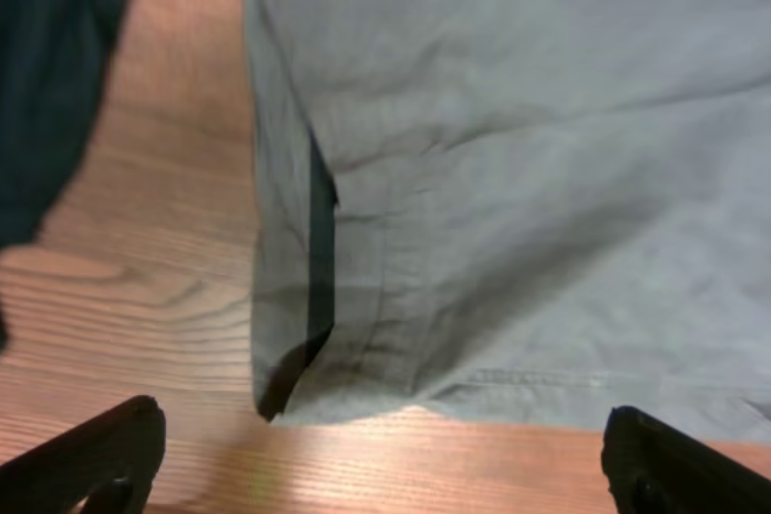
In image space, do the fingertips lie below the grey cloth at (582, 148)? yes
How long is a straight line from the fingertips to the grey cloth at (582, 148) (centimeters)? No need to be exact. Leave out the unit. 21
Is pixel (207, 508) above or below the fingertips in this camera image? below
